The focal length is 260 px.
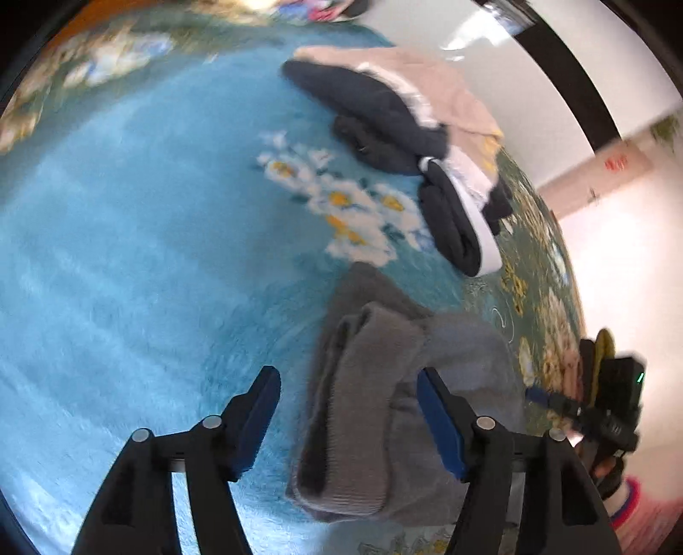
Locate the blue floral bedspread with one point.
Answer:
[150,256]

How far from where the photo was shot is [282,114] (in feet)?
0.86

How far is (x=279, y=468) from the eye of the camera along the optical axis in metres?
0.15

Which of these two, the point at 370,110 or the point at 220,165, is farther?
the point at 370,110

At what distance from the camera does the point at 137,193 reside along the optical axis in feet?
0.50

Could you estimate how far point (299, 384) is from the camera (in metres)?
0.18

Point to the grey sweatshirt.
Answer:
(384, 397)

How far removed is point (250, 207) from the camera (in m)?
0.20

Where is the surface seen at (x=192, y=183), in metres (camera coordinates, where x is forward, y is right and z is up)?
(0.181, -0.132, 0.098)

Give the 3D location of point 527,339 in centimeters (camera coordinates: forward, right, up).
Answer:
(39.6, 33.5, -7.7)

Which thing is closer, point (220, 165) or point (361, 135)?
point (220, 165)

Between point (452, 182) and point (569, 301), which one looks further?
point (569, 301)

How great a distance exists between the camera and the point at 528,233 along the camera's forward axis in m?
0.61

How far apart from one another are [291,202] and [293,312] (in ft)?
0.34

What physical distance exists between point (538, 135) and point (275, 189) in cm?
171.2

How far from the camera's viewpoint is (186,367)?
0.14 metres

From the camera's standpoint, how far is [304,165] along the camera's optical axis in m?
0.25

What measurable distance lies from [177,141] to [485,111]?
1.701 ft

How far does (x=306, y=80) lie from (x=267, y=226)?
10.04 inches
